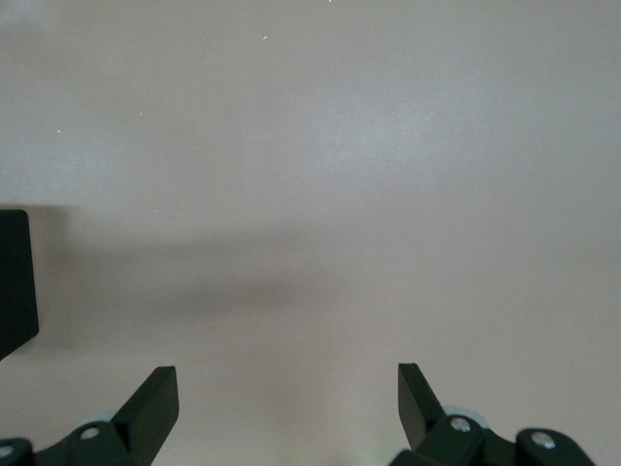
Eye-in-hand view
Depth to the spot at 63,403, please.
about 68.2 centimeters
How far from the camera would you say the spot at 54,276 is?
about 64.3 centimeters
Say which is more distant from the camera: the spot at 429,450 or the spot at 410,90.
the spot at 410,90
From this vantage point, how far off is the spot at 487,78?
about 57.2 centimeters
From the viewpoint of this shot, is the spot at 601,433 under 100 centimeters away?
yes
